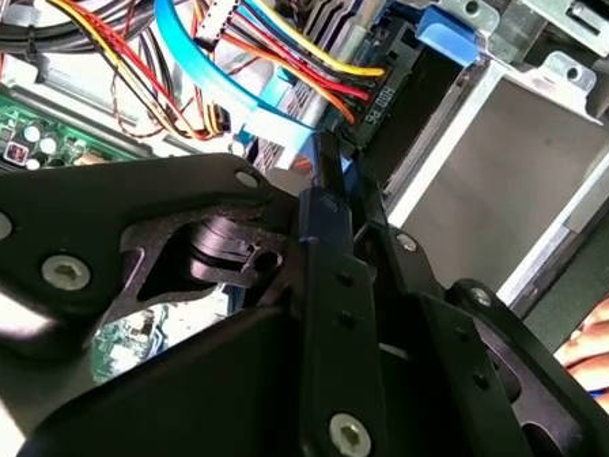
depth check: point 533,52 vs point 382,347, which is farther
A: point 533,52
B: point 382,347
A
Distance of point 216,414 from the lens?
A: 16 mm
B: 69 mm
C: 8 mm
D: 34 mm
B
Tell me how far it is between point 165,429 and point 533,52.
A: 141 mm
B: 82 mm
A
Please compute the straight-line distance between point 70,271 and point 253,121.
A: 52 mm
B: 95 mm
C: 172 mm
B
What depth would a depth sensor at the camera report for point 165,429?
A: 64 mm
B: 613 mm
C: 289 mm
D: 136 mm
A
